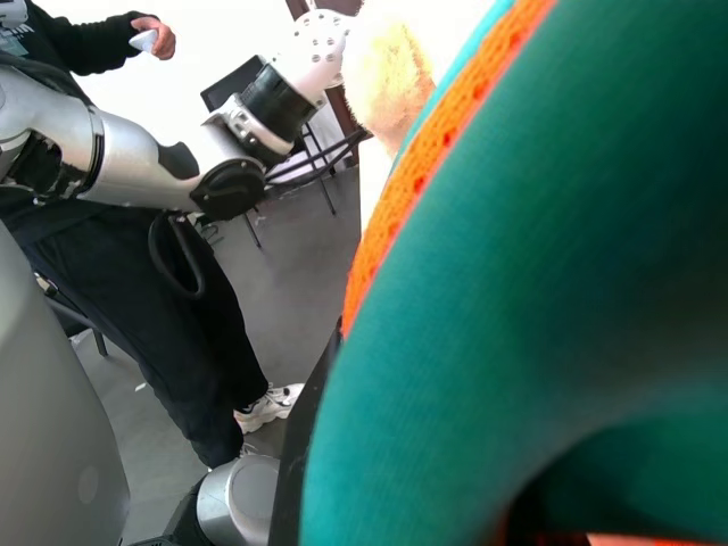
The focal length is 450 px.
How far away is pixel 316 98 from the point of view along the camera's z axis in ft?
1.187

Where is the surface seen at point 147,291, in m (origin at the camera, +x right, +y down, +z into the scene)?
(-0.394, 0.036, 0.836)

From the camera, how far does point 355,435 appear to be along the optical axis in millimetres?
67

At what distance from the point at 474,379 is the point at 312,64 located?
33.3 centimetres

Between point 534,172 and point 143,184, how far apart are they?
0.333 metres

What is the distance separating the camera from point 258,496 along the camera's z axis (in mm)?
381

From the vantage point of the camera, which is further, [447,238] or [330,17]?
[330,17]

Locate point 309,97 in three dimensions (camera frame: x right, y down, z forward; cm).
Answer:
(-3.8, -14.0, 35.7)

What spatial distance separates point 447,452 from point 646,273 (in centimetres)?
3.7

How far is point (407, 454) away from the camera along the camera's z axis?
65 millimetres

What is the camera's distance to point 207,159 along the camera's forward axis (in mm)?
353

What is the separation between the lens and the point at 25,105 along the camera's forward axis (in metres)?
0.275

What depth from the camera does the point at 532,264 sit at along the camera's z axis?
0.196 ft

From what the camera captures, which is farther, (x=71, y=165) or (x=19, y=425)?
(x=71, y=165)

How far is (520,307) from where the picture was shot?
62 mm

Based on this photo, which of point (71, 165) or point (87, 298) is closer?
point (71, 165)

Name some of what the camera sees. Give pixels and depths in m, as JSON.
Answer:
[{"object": "person", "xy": [137, 286], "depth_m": 0.826}]

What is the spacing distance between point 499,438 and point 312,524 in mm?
31
